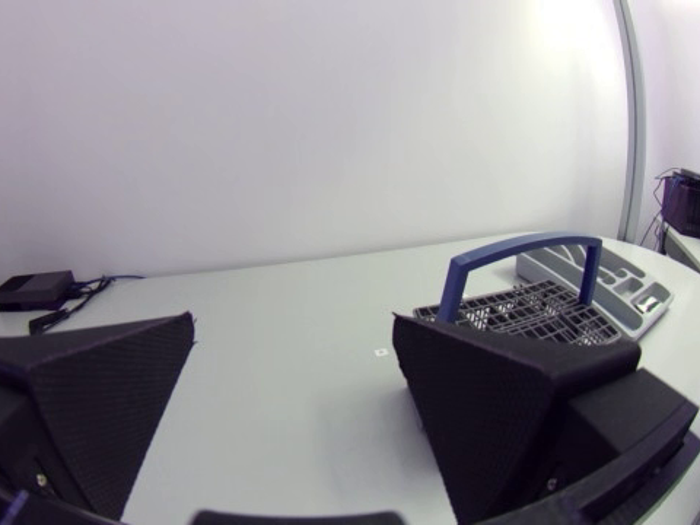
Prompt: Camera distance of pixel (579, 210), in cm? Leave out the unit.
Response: 102.2

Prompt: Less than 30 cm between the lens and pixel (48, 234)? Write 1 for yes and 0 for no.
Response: 0

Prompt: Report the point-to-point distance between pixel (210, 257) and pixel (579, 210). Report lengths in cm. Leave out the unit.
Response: 125.4

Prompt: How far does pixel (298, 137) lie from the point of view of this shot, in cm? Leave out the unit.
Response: 68.6

